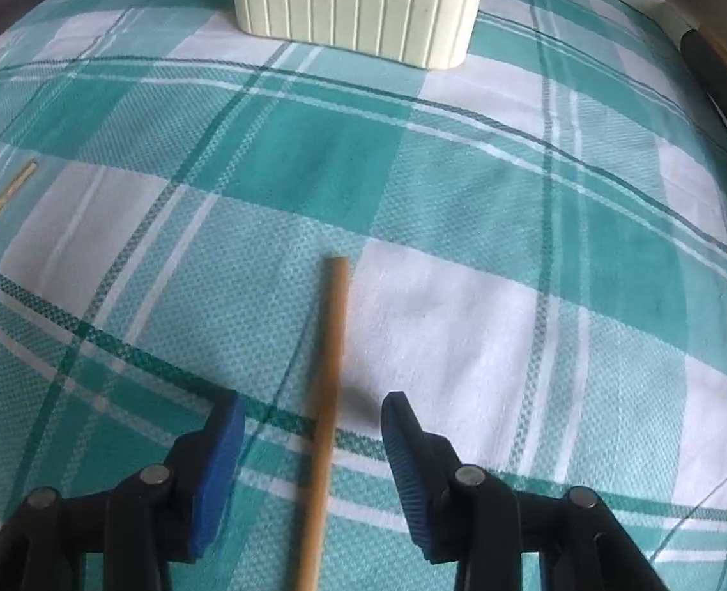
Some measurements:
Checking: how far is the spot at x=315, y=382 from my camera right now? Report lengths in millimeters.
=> It's roughly 134 mm from the lens.
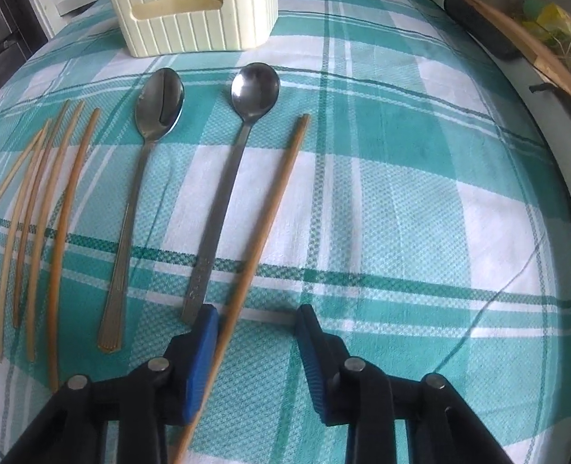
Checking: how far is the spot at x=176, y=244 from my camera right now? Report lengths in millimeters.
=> It's roughly 140 mm from the lens.
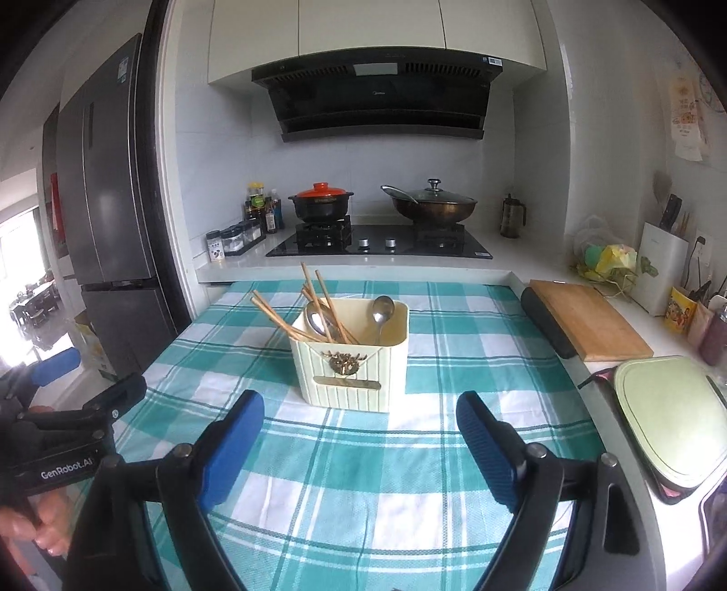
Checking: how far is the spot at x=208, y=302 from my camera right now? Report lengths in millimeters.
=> It's roughly 938 mm from the lens.
